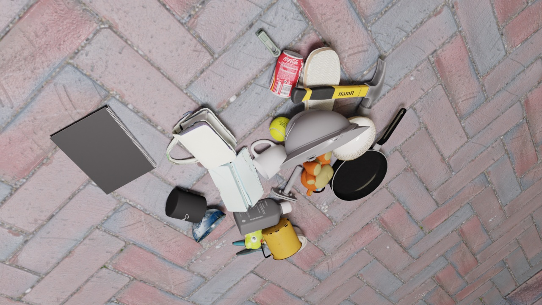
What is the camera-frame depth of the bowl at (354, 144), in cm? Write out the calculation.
Edges: (365, 116), (344, 161)
True size across the line of sight ≈ 14.5 cm
Apparent size = sqrt((365 - 344)^2 + (161 - 116)^2) = 50 px
Focal length ≈ 390 px
Distance = focal length * true size / apparent size = 390 * 14.5 / 50 = 113.1 cm
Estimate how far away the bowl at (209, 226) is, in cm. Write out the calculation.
Edges: (221, 210), (193, 238)
True size across the line of sight ≈ 11.4 cm
Apparent size = sqrt((221 - 193)^2 + (238 - 210)^2) = 40 px
Distance = focal length * true size / apparent size = 390 * 11.4 / 40 = 111.2 cm
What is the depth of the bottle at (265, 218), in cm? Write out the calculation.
Edges: (236, 223), (290, 204)
True size across the line of sight ≈ 17.7 cm
Apparent size = sqrt((290 - 236)^2 + (223 - 204)^2) = 57 px
Distance = focal length * true size / apparent size = 390 * 17.7 / 57 = 121.1 cm
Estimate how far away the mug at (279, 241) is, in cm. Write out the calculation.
Edges: (280, 218), (297, 252)
True size across the line of sight ≈ 11.7 cm
Apparent size = sqrt((297 - 280)^2 + (252 - 218)^2) = 38 px
Distance = focal length * true size / apparent size = 390 * 11.7 / 38 = 120.1 cm
